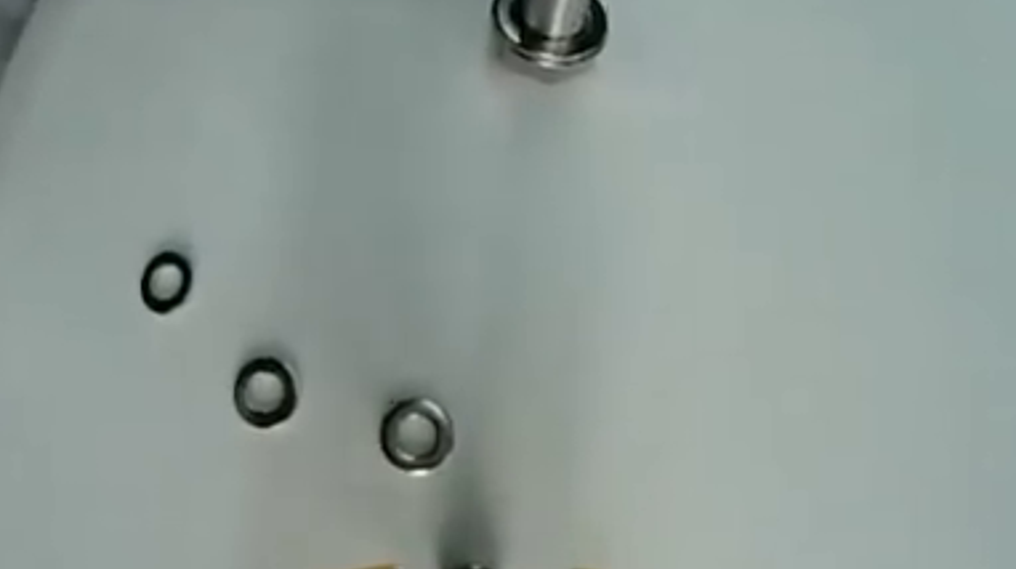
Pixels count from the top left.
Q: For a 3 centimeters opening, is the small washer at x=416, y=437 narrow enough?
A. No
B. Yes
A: B. Yes
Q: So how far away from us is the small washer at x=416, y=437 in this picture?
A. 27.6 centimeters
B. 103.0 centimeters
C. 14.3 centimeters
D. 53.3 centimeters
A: C. 14.3 centimeters
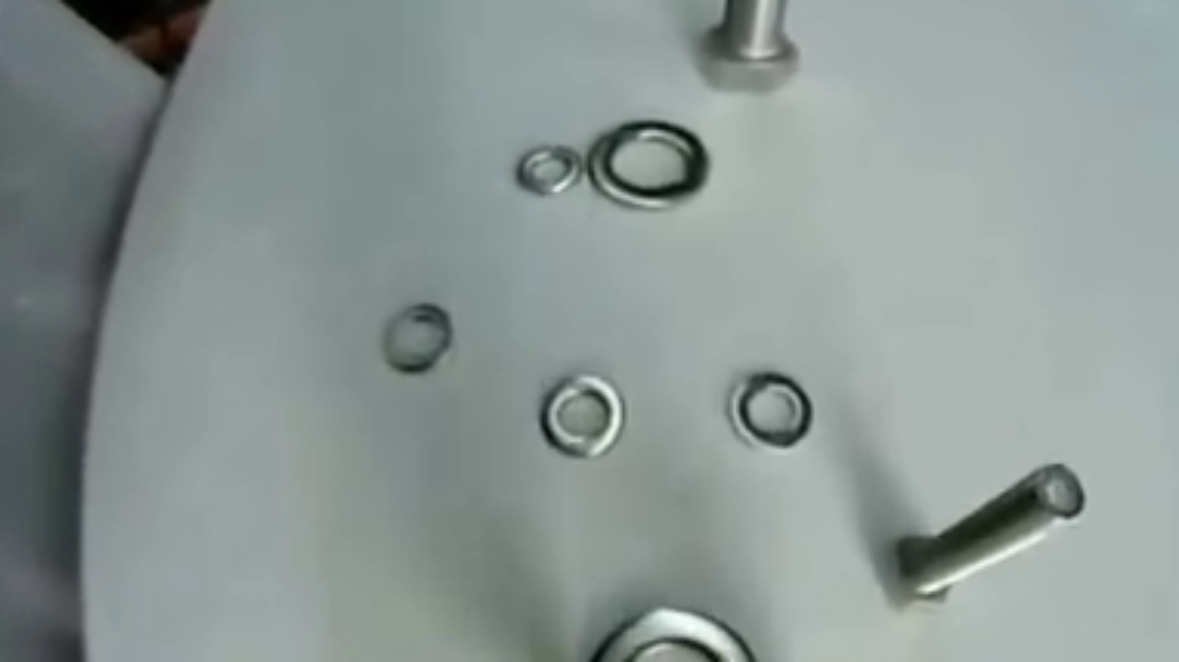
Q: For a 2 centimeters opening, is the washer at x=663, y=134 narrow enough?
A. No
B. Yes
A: A. No
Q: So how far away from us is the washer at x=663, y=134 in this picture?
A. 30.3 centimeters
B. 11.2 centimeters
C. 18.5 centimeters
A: C. 18.5 centimeters
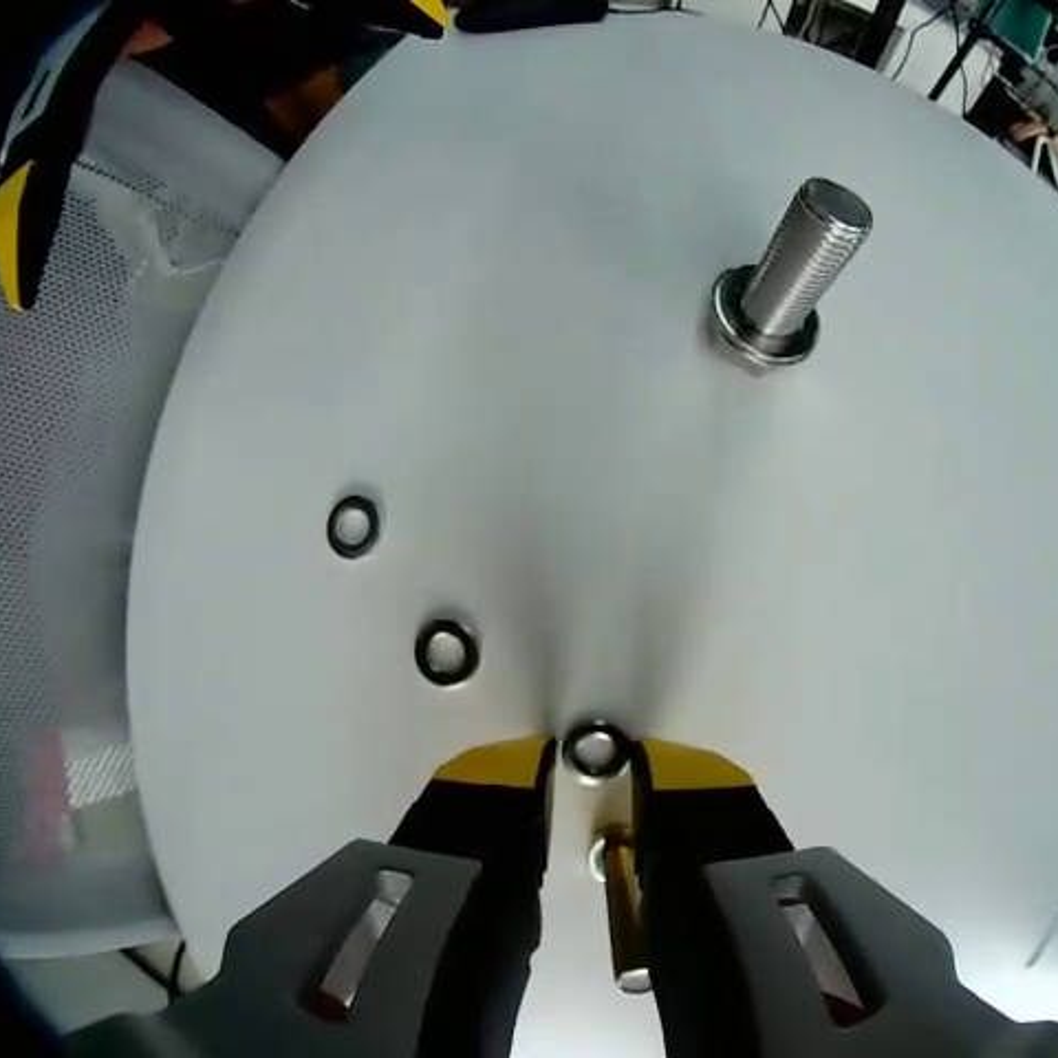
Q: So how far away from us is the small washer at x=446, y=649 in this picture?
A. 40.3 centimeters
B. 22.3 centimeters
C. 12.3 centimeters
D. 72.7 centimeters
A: C. 12.3 centimeters
